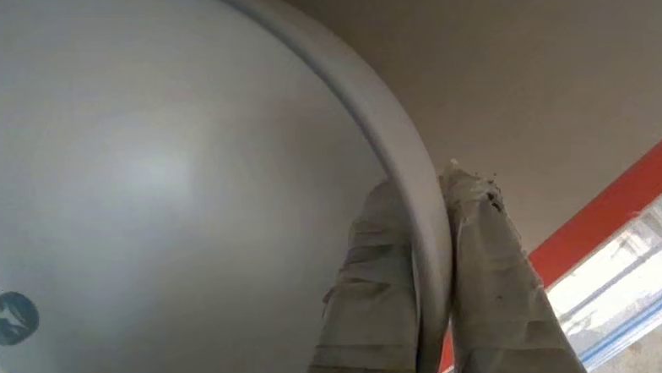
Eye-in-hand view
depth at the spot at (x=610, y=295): 31 cm
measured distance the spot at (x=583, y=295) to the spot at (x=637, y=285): 3 cm
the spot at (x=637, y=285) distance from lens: 30 cm
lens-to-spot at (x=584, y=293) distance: 32 cm
